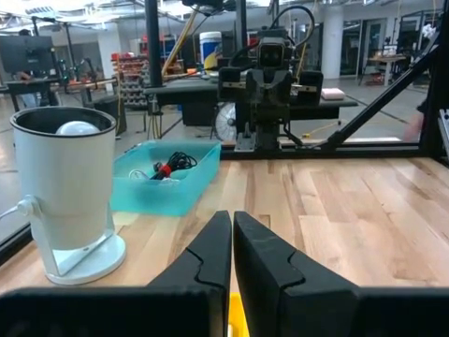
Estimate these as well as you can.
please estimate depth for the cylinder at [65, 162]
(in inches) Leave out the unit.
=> 12.4
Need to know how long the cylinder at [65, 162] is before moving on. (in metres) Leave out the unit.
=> 0.162
